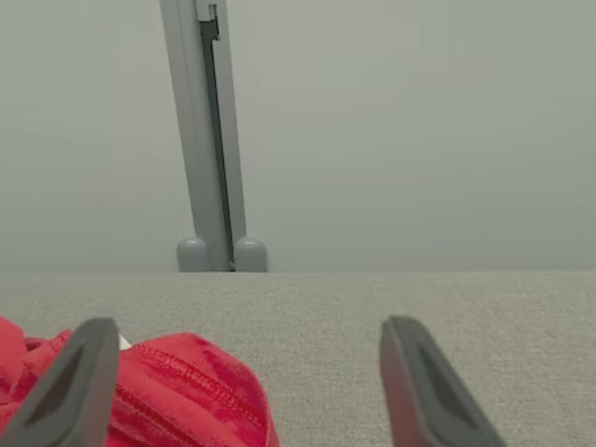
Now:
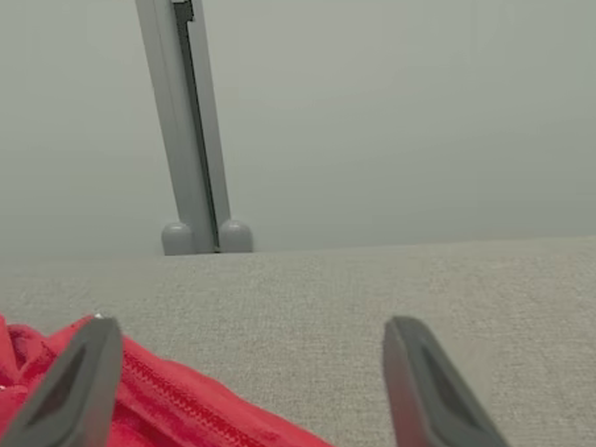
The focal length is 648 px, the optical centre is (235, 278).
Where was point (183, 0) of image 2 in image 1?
[210, 19]
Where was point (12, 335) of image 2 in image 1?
[29, 347]
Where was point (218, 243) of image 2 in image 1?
[233, 260]
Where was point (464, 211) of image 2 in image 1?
[481, 237]
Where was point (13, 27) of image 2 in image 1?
[40, 38]
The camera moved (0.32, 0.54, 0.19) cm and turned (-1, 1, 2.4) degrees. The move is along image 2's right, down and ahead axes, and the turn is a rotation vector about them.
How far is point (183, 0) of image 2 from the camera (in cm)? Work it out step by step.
Same point in image 1: (210, 19)
Lens distortion: small
Corrected for the turn = (210, 19) rotated by (1, -1, -2.4) degrees = (187, 7)
Disparity in y = 7 − 0 = 7 px, too small to triangulate
Depth ≈ 66.2 cm
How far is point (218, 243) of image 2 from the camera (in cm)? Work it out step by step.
Same point in image 1: (233, 260)
Lens distortion: small
Corrected for the turn = (233, 260) rotated by (1, -1, -2.4) degrees = (221, 249)
Disparity in y = 249 − 243 = 6 px, too small to triangulate
Depth ≈ 83.4 cm
